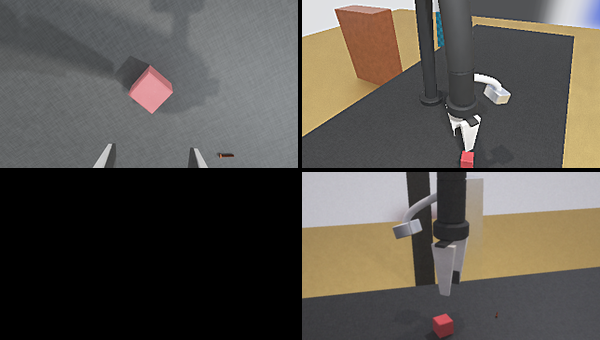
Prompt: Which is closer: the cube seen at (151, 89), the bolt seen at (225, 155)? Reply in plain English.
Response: Measured from the camera, the closer of the cube seen at (151, 89) and the bolt seen at (225, 155) is the cube.

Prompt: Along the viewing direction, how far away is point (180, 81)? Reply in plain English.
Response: The camera sees point (180, 81) at a depth of 0.198 m.

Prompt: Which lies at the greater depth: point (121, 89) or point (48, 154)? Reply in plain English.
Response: Of point (121, 89) and point (48, 154), the more distant from the viewpoint is point (48, 154).

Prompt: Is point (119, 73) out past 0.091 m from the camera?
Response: yes

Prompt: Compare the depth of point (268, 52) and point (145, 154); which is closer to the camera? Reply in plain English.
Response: In the comparison between point (268, 52) and point (145, 154), the closer to the camera is point (268, 52).

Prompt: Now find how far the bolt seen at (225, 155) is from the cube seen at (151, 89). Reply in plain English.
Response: As the crow flies, the cube seen at (151, 89) to the bolt seen at (225, 155) is 0.131 m.

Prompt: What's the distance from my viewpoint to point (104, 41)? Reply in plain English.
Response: From the lens, point (104, 41) is about 0.190 m away.

